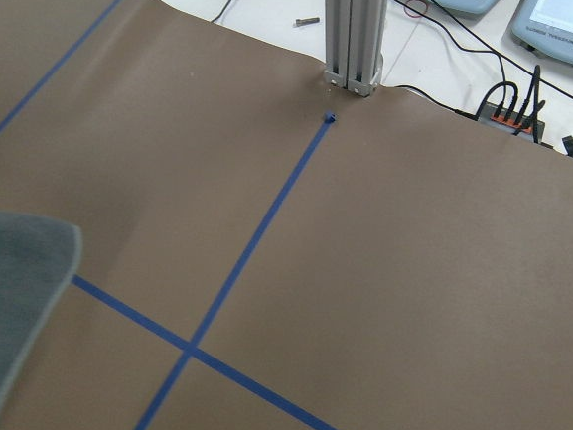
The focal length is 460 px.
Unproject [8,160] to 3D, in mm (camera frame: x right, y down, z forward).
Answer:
(-365, -72, 613)

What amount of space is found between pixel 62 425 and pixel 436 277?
0.416 metres

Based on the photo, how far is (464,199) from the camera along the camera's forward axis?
527mm

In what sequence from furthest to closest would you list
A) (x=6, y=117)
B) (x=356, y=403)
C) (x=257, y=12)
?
(x=257, y=12)
(x=6, y=117)
(x=356, y=403)

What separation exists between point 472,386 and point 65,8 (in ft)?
2.530

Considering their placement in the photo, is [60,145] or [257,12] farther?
[257,12]

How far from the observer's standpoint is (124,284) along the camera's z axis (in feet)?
1.725

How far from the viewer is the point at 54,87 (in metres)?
0.657

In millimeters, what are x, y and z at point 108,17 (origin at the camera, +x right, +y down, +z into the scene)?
(-270, -300, 705)

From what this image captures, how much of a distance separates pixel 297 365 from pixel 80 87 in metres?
0.483

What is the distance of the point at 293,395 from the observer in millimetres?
459

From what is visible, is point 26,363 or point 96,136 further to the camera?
point 96,136

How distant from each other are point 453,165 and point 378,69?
154 mm

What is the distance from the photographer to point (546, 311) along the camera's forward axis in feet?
1.533

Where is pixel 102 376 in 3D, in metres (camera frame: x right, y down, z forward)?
(-0.192, 0.169, 0.486)

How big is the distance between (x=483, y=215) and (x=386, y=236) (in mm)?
113

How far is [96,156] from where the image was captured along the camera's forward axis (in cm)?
60.2

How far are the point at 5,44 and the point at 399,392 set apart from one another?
0.735 meters

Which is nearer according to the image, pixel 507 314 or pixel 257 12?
pixel 507 314

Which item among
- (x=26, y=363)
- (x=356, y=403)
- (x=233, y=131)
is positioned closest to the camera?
(x=356, y=403)

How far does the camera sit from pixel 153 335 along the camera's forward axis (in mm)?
498

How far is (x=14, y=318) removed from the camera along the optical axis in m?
0.516

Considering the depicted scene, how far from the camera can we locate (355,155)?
22.22 inches
